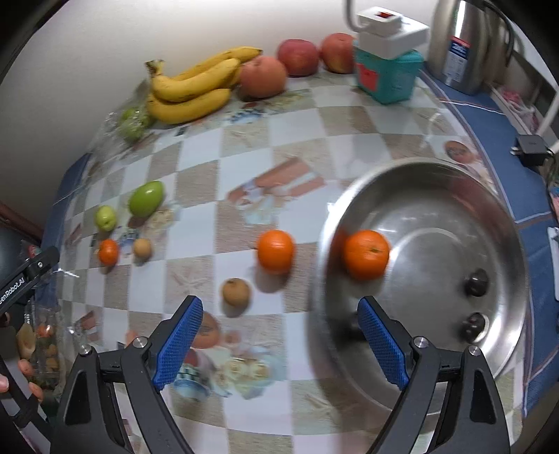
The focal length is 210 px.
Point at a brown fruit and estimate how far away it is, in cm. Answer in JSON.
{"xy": [237, 291], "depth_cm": 17.0}
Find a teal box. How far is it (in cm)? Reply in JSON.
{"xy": [384, 77], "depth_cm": 18.7}
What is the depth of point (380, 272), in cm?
14.6
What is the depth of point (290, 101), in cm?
26.0
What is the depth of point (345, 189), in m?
0.200
